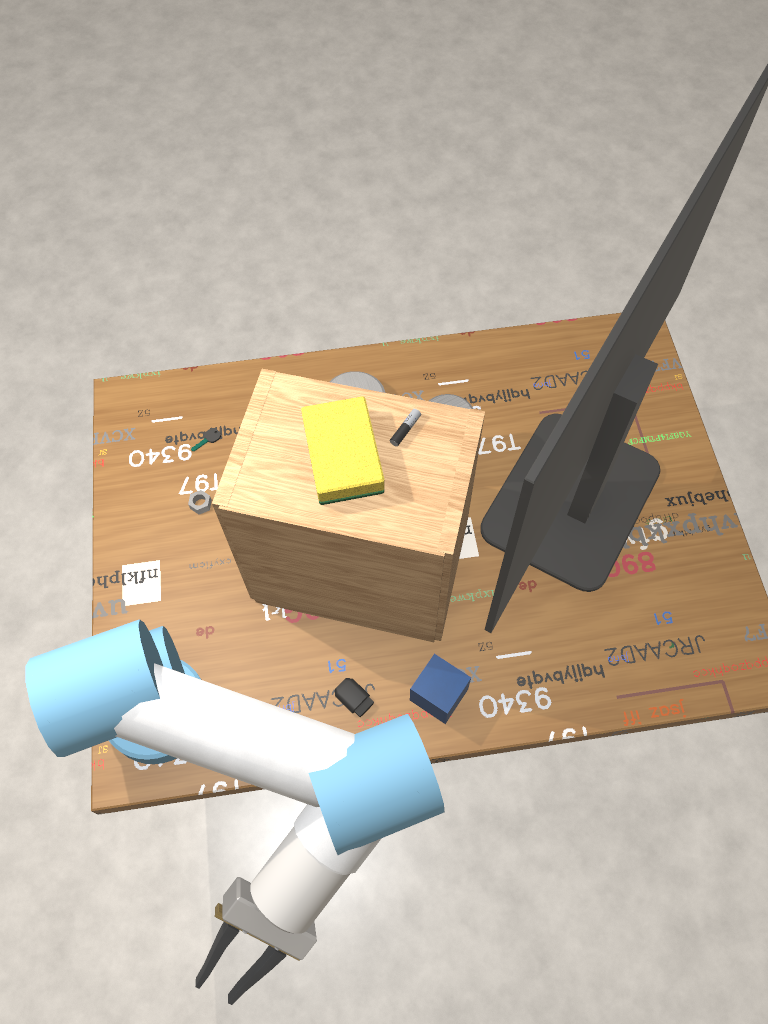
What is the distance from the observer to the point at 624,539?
3.600 feet

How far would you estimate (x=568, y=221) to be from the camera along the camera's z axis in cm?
216.8

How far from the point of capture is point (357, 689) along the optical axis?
1012 millimetres

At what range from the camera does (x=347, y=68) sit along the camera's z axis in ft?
8.003

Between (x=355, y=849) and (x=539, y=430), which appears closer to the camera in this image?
(x=355, y=849)

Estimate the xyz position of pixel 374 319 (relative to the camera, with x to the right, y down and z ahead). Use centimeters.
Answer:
(-2.2, -44.8, 203.7)

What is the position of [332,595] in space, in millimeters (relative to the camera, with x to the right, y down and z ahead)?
(-58, 94, 990)

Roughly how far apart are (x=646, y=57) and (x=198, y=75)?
124.9 cm

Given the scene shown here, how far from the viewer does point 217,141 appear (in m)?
2.314

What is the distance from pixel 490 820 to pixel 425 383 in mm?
792

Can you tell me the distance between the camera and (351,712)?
1006 mm

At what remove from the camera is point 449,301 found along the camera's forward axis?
2058 millimetres

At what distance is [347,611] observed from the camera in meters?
1.026

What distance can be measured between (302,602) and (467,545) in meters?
0.224

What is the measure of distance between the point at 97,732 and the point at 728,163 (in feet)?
2.587

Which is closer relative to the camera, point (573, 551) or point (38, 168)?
point (573, 551)

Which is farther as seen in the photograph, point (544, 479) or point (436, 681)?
point (436, 681)
